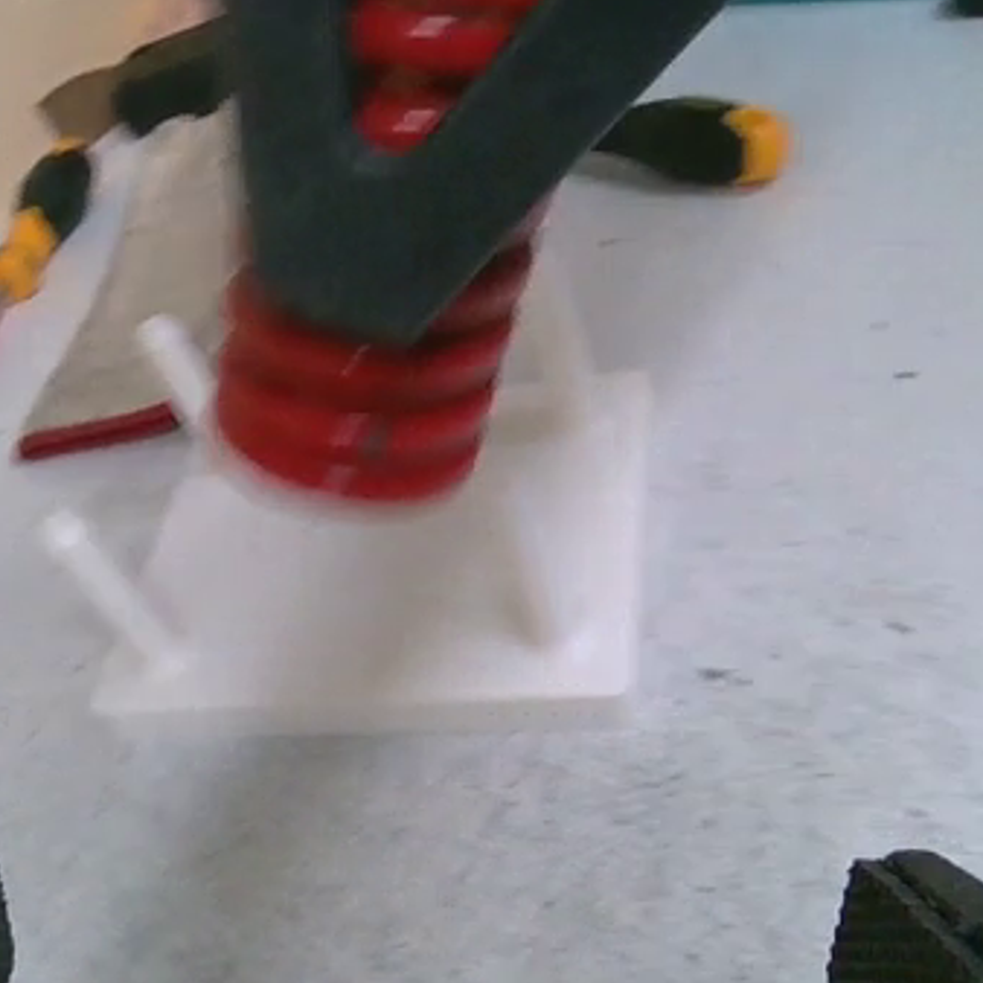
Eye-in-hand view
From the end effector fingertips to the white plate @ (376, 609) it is 22.5 cm.
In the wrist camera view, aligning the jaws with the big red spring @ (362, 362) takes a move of 0.9 cm to the left and 3.0 cm up.
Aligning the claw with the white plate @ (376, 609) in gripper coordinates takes 1.6 cm to the left and 8.9 cm down.
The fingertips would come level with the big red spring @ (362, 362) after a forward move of 5.8 cm.
